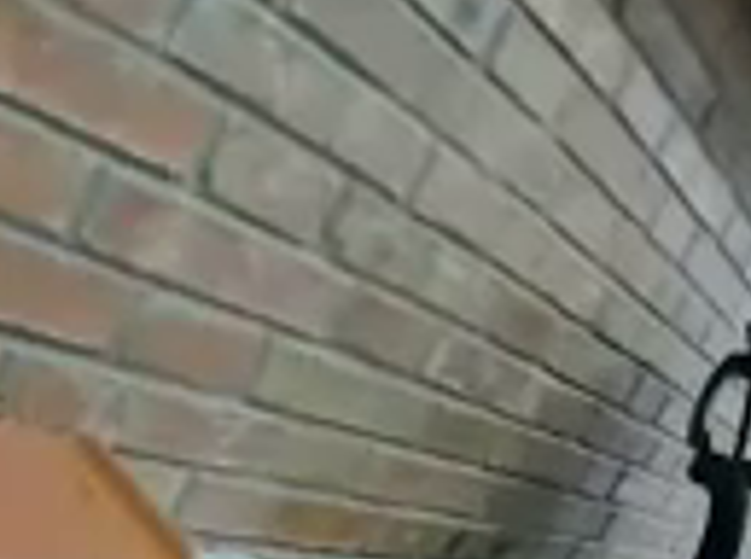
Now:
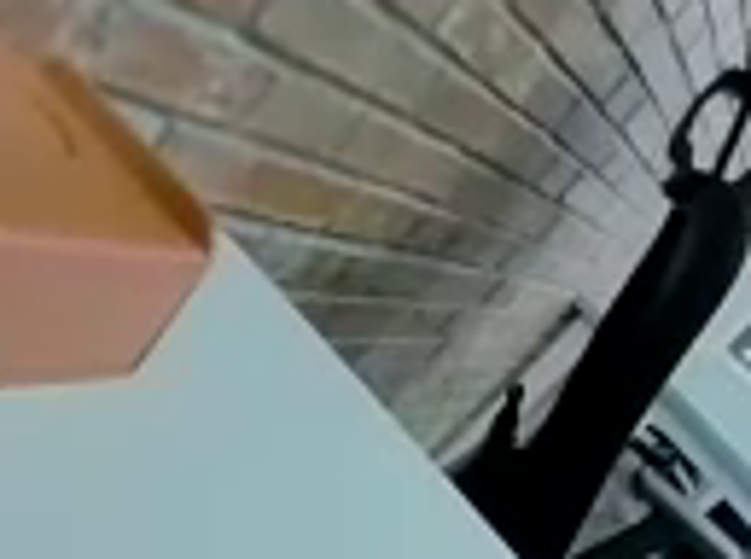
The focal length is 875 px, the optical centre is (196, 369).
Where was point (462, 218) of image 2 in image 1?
[505, 528]
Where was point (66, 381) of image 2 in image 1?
out of view
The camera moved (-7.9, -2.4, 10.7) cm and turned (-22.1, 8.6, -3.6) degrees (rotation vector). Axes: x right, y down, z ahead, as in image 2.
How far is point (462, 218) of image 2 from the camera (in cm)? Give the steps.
Same point in image 1: (505, 528)
Lens distortion: too large to triangulate
Depth ≈ 89.0 cm
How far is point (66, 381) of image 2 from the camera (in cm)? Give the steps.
Same point in image 1: out of view, so can't triangulate
Depth ≈ 34.8 cm
